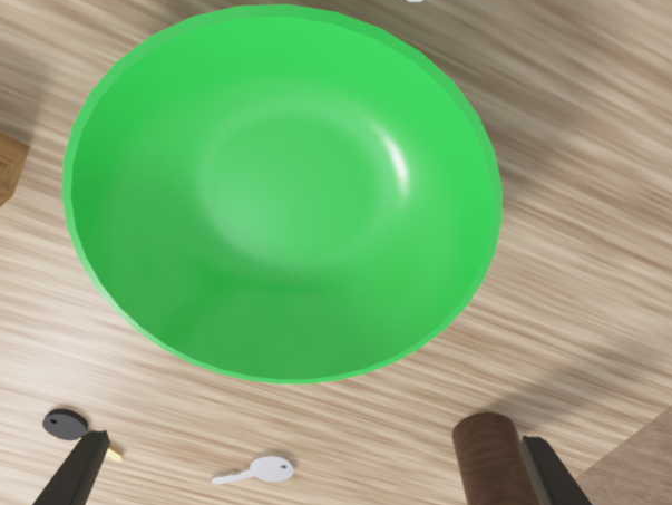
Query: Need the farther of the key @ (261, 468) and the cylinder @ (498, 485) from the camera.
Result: Probably the key.
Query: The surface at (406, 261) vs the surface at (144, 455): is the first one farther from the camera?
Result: No.
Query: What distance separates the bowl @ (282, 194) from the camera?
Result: The depth is 20.0 cm.
